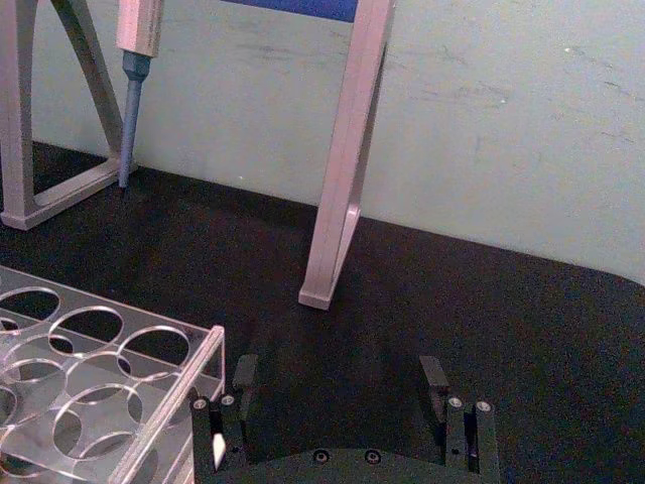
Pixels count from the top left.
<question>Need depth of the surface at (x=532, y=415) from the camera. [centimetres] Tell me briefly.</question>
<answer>The camera sees the surface at (x=532, y=415) at a depth of 26.5 centimetres.</answer>
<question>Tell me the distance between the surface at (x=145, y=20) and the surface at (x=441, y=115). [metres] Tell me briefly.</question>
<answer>distance from the surface at (x=145, y=20) to the surface at (x=441, y=115) is roughly 0.277 metres</answer>
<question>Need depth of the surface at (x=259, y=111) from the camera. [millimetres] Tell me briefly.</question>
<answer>The surface at (x=259, y=111) has a depth from the camera of 440 millimetres.</answer>
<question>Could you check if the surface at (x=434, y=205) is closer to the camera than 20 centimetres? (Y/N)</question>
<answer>N</answer>
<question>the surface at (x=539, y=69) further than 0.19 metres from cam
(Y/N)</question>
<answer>Y</answer>
